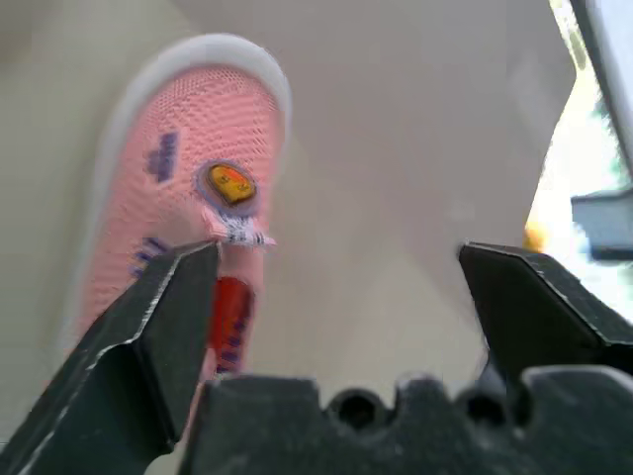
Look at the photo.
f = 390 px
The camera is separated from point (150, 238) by 5.2 inches.
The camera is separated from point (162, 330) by 2.6 inches.
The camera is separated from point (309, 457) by 1.7 inches.
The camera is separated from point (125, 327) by 2.4 inches.
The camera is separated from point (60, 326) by 6.0 inches.
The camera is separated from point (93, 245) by 6.1 inches.
